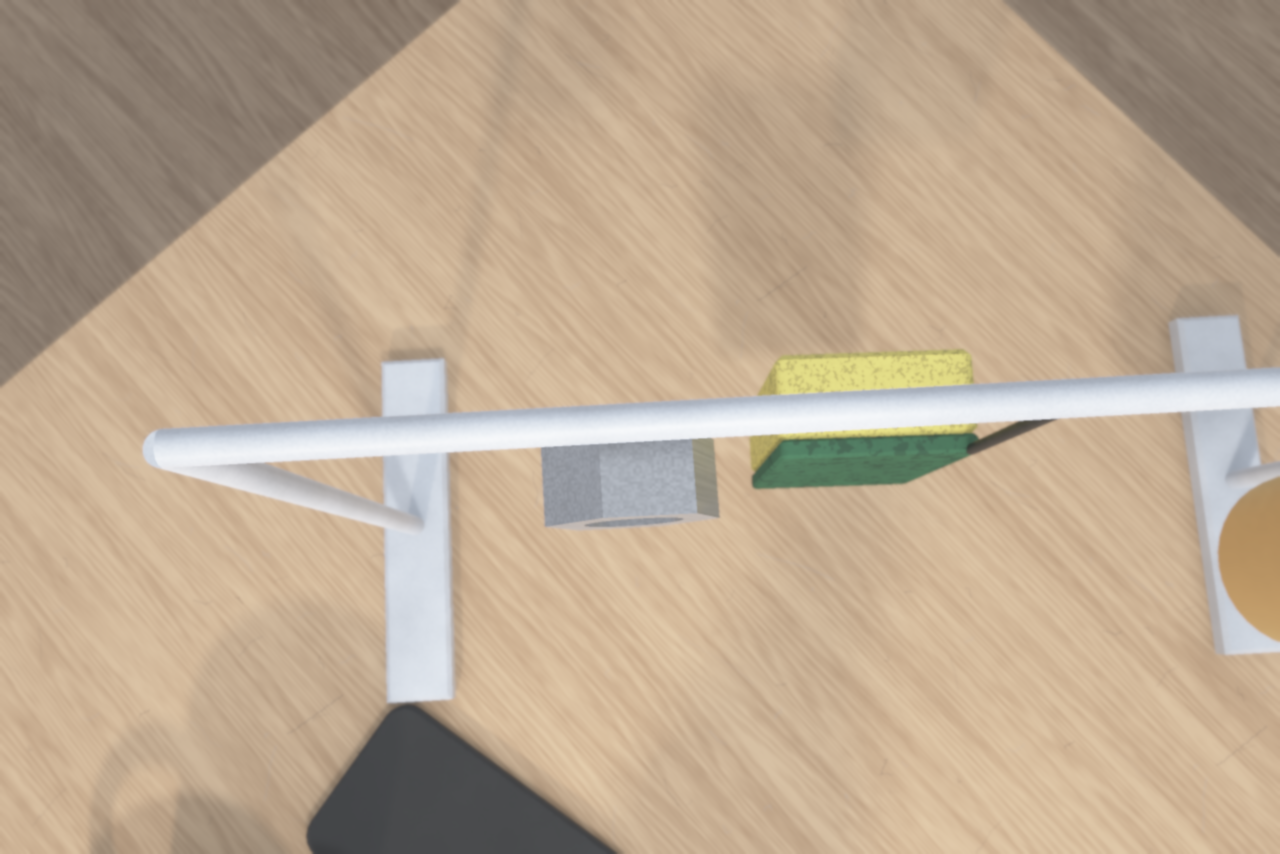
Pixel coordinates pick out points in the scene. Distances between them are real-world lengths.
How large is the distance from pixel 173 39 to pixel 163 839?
114.3cm

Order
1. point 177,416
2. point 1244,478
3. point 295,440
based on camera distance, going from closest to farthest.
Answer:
1. point 295,440
2. point 1244,478
3. point 177,416

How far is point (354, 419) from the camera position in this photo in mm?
226

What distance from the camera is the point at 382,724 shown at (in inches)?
18.57

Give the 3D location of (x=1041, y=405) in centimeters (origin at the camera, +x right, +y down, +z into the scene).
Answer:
(8.8, -0.5, 22.5)

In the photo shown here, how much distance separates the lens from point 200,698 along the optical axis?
0.481 m

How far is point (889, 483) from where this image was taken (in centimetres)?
39.6

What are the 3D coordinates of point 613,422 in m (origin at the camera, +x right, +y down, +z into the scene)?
(-0.006, -0.001, 0.224)

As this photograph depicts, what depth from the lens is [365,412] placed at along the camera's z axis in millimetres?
503

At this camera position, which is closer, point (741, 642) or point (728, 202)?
point (741, 642)

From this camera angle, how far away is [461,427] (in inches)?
8.81

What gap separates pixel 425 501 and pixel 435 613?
0.171 ft

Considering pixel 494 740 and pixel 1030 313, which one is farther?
pixel 1030 313

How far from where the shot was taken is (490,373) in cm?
50.6

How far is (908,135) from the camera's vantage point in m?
0.526

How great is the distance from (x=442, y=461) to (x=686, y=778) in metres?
0.186

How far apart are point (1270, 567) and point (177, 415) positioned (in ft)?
1.515

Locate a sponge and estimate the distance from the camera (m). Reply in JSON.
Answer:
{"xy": [861, 446], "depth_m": 0.311}
